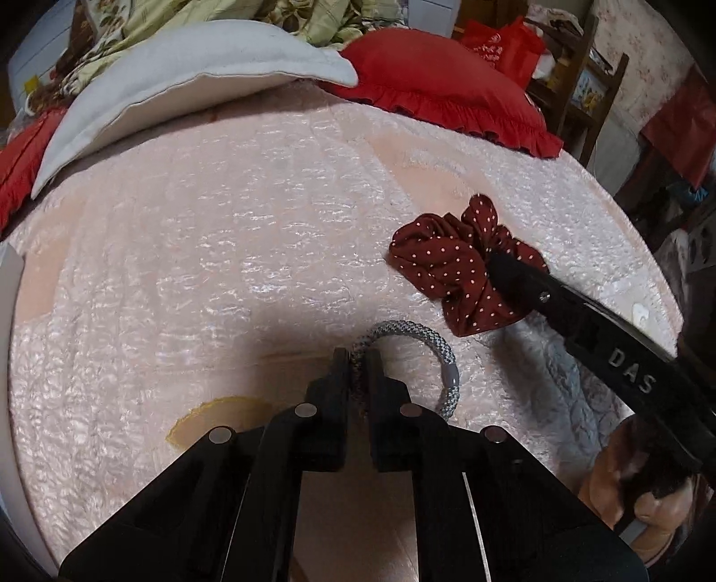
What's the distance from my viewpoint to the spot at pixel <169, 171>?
7.2 inches
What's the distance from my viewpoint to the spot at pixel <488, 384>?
5.2 inches
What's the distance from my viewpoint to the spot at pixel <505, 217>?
8.1 inches
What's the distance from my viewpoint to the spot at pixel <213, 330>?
5.0 inches
